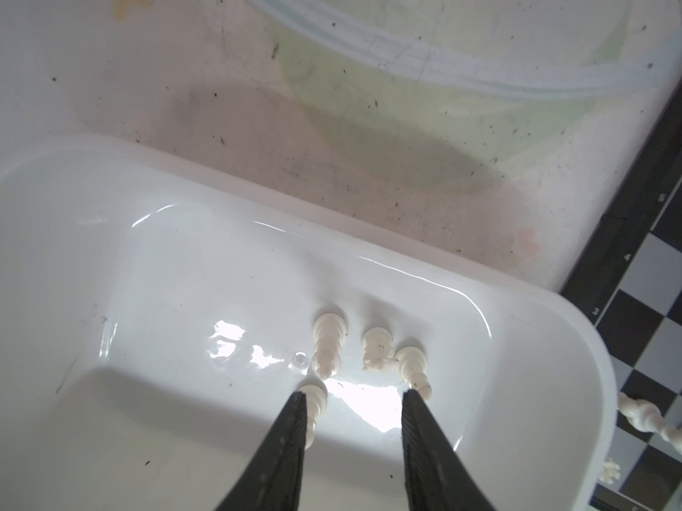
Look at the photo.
### Please report the distance between the lens and pixel (443, 385).
roughly 171 mm

### Checking: how far is pixel (418, 460) from my camera right now?
roughly 78 mm

### How far does the camera sit from pixel (462, 380)?
roughly 170 mm

### Tell me how far into the scene pixel (316, 257) sits, measured from the camera.
roughly 162 mm

